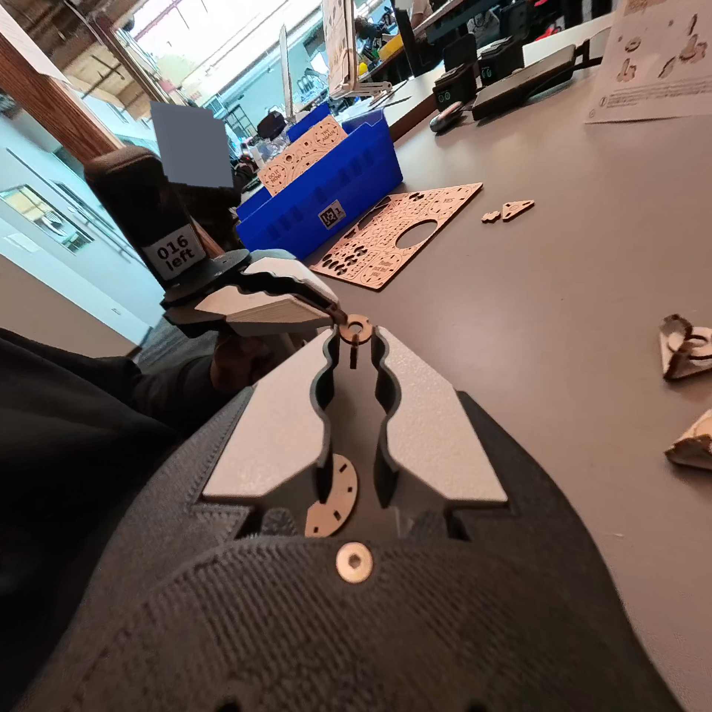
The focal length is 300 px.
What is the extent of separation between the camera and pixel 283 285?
18.2cm

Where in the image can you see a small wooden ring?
(356, 328)

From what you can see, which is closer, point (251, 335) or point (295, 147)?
point (251, 335)

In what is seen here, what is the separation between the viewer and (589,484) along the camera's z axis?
13.0cm

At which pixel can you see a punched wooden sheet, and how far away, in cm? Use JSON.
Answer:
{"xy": [401, 239], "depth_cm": 37.3}

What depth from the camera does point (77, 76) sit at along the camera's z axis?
4.359m

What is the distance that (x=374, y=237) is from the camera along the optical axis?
1.339ft

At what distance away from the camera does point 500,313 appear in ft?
0.710

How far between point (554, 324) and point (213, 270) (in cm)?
24.0

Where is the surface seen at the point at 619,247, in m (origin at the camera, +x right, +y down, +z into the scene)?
(0.176, -0.072, 0.199)

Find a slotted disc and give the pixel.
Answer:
[335, 497]

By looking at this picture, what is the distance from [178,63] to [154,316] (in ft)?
13.480

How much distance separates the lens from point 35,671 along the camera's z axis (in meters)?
0.138

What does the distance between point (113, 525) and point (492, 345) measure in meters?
0.287

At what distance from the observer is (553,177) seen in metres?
0.287

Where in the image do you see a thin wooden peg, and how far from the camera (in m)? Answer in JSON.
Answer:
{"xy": [352, 354], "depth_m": 0.142}

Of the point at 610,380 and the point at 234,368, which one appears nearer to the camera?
the point at 610,380

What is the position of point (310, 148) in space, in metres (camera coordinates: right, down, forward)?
(-0.090, -0.408, 0.586)

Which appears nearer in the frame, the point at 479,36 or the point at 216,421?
the point at 216,421

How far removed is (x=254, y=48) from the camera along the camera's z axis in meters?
4.858

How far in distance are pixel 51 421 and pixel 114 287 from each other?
482.7 centimetres
